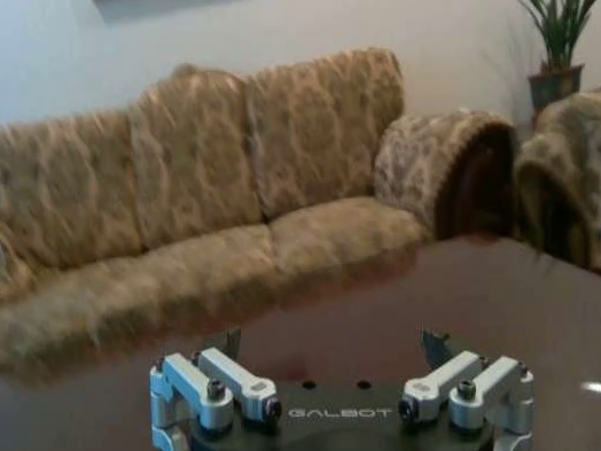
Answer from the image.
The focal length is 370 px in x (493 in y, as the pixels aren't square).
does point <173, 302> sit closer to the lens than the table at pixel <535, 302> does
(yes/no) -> No
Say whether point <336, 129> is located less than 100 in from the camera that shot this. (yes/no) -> Yes
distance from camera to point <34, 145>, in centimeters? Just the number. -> 159.9
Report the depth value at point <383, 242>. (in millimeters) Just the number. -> 1176
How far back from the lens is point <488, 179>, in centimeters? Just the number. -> 123.0
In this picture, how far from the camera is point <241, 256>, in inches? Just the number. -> 47.8
